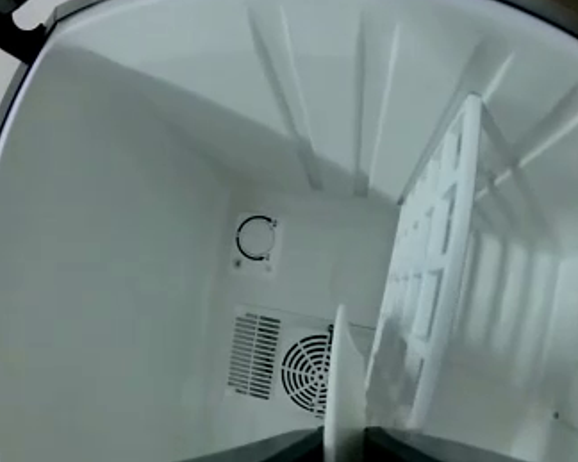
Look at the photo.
Input: Roughly how far is the round fan grille at (302, 364) from the surface at (227, 288) in the actual scene?
Output: approx. 117 millimetres
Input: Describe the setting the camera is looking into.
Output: It is the inside of a white, smooth-walled compartment that looks like a portable cooler or small fridge.
Input: Which has the larger depth value, the surface at (111, 377) or the surface at (227, 288)?
Output: the surface at (227, 288)
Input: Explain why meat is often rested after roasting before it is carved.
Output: Resting lets the juices settle back through the meat, so less runs out when it is cut.
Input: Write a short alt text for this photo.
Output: A gripper reaches into an empty white compartment with vents and an upright lattice divider.
Input: For this image, determine the depth of the round fan grille at (302, 364).
Output: approx. 258 millimetres
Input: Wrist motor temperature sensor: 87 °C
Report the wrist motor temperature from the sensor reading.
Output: The wrist motor temperature is 87 °C.
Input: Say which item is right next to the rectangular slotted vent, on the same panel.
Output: the round grille
